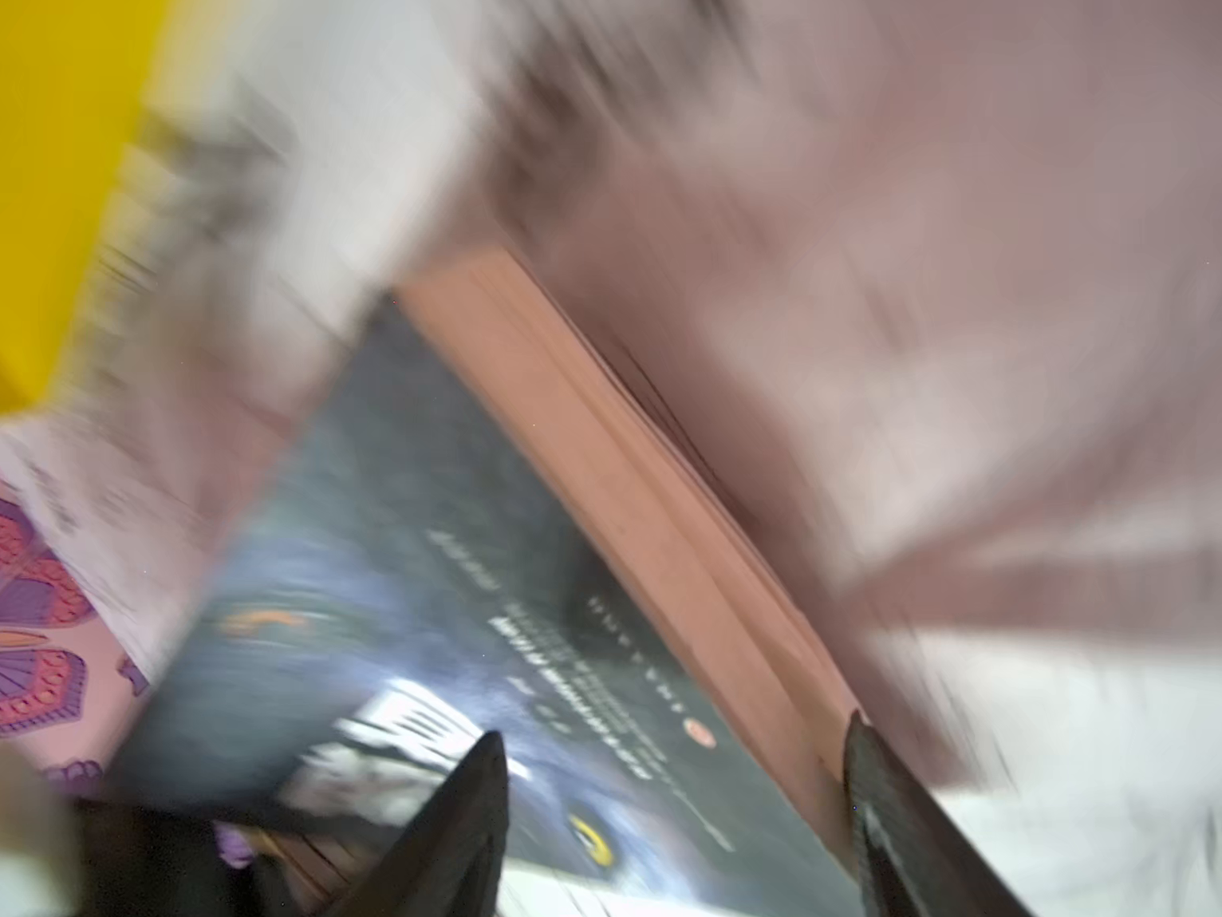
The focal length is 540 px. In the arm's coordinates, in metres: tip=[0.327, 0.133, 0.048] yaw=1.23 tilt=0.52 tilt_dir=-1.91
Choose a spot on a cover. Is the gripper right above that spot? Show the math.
Cover: at (417, 612)
Spot straight below the gripper: (684, 732)
Error right in the image ≈ -0.058 m
Error up in the image ≈ 0.010 m
Image right, in the arm's axes = (cos(yaw), sin(yaw)) = (cos(1.23), sin(1.23)) = (0.334, 0.942)
Image up, in the arm's axes = (-sin(yaw), cos(yaw)) = (-0.942, 0.334)
Move = error right * image right + error up * image up = -0.058 * (0.334, 0.942) + 0.010 * (-0.942, 0.334) = (-0.029, -0.051) m
Target = tip + move = (0.327, 0.133) + (-0.029, -0.051) = (0.298, 0.082) m
Length of the move = sqrt((-0.029)^2 + (-0.051)^2) = 0.059 m
Lined up (within 0.02 m)? 0.059 >= 0.02, so no
